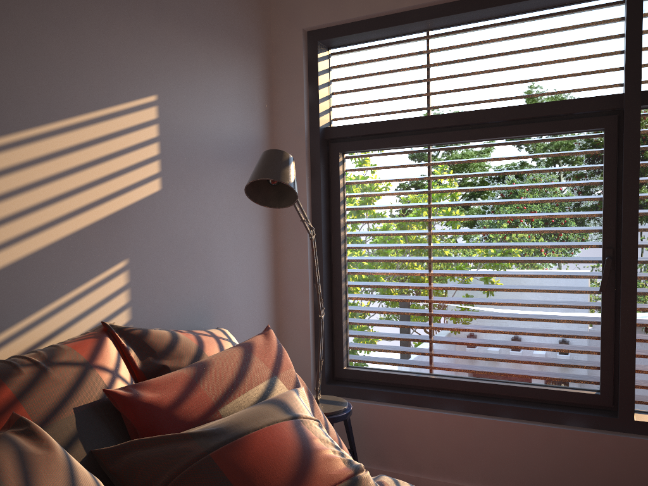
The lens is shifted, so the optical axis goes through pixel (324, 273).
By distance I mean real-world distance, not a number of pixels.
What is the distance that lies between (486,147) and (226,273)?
1384 mm

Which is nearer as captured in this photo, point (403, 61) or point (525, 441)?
point (525, 441)

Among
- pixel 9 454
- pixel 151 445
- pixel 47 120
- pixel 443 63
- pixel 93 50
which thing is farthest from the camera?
pixel 443 63

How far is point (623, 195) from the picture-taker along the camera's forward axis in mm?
2343

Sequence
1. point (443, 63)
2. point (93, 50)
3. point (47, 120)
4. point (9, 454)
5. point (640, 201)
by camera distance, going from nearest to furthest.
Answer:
1. point (9, 454)
2. point (47, 120)
3. point (93, 50)
4. point (640, 201)
5. point (443, 63)

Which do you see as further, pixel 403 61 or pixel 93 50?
pixel 403 61

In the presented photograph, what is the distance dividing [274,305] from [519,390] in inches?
51.7

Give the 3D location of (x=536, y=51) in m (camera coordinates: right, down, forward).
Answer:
(0.97, -1.02, 2.56)

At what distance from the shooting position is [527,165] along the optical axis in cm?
262

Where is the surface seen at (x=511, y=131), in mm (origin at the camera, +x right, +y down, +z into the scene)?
(869, -657, 2595)

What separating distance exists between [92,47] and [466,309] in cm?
199

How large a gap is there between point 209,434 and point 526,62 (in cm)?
218

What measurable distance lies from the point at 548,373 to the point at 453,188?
0.99m

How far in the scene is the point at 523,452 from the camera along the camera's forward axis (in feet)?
8.41

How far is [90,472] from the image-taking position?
1.38 meters

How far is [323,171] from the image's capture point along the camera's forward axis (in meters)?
2.99

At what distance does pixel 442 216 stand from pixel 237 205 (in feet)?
3.35

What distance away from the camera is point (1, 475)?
1055mm

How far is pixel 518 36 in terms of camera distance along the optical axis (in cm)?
259

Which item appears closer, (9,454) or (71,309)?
(9,454)

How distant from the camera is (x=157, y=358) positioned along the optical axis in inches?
72.2

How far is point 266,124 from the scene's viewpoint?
2946mm

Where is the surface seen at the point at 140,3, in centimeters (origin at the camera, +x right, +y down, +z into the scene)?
(-70, -104, 215)
